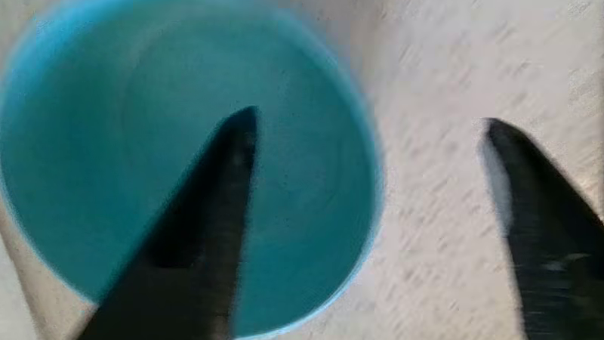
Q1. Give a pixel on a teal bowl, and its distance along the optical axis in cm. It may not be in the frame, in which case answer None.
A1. (144, 140), 19.8 cm

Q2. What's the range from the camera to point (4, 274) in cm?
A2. Somewhere near 23.6 cm.

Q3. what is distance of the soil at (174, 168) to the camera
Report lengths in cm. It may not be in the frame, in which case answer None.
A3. None

